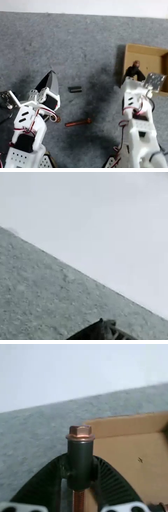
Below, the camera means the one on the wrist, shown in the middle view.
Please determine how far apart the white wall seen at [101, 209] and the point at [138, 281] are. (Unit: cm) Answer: 14.5cm
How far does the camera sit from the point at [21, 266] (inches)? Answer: Approximately 16.1in.
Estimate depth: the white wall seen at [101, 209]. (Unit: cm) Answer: 45.8cm from the camera.
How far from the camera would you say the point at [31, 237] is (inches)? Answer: Depth: 18.5in.
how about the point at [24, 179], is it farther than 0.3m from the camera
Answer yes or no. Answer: Yes.
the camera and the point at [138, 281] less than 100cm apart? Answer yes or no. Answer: Yes.
